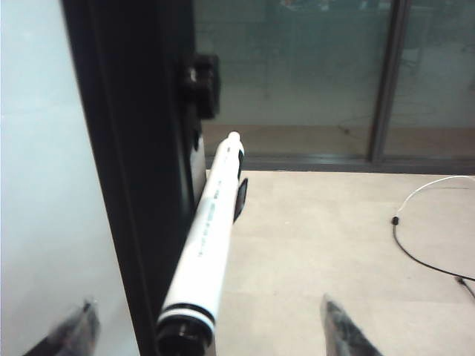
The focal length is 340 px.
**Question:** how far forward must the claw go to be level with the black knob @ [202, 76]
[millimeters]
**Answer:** 48 mm

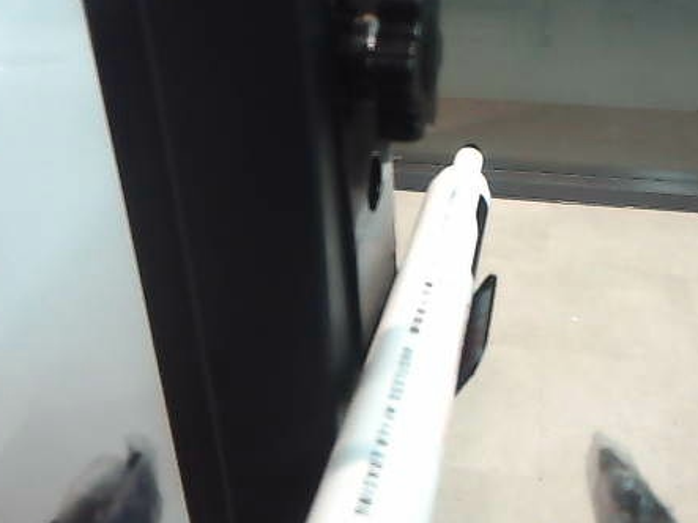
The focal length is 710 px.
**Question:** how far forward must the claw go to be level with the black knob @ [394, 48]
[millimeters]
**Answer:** 25 mm

